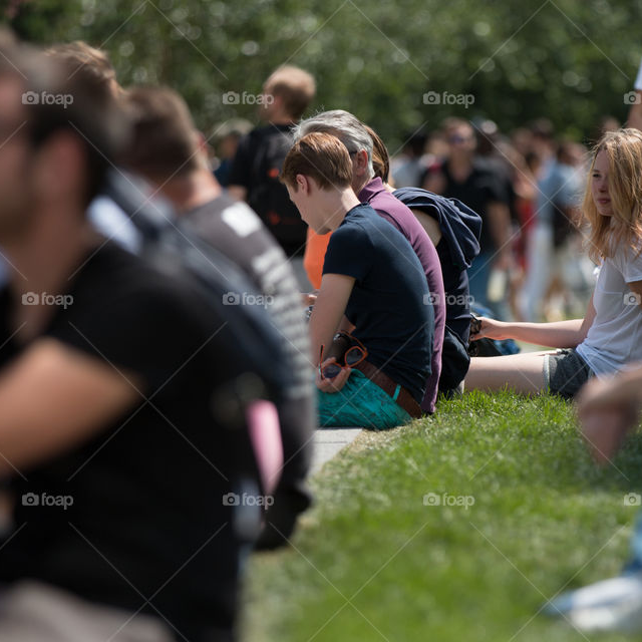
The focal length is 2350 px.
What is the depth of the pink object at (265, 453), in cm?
615.6
